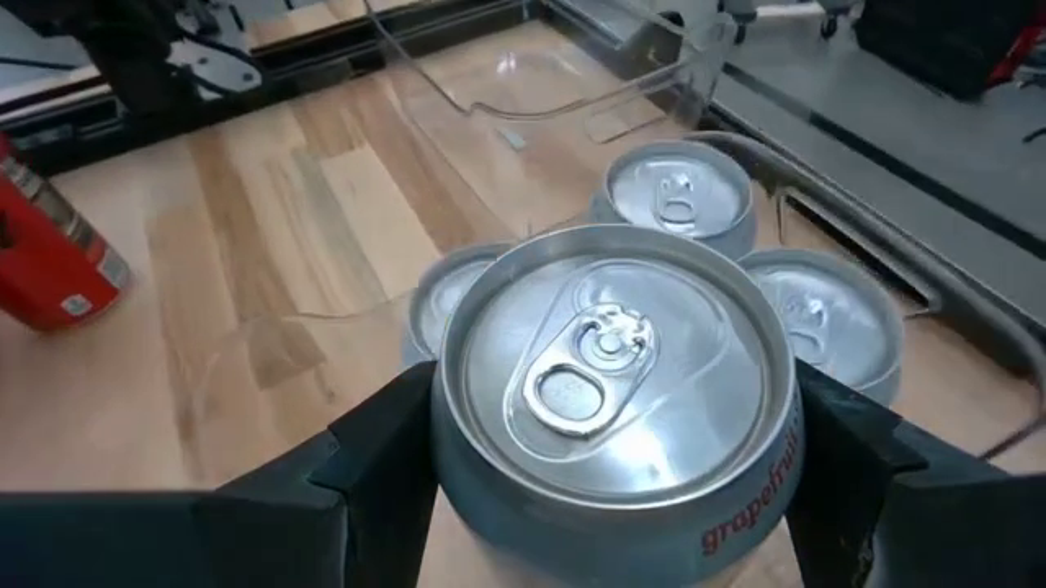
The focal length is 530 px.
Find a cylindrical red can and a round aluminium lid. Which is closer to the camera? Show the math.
Cylindrical red can: at (62, 270), depth ≈ 30.3 cm
Round aluminium lid: at (677, 187), depth ≈ 19.9 cm
Depths: 19.9 < 30.3
Closer to the camera: round aluminium lid
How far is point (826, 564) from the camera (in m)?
0.073
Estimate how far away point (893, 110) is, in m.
1.822
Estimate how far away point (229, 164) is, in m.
0.430
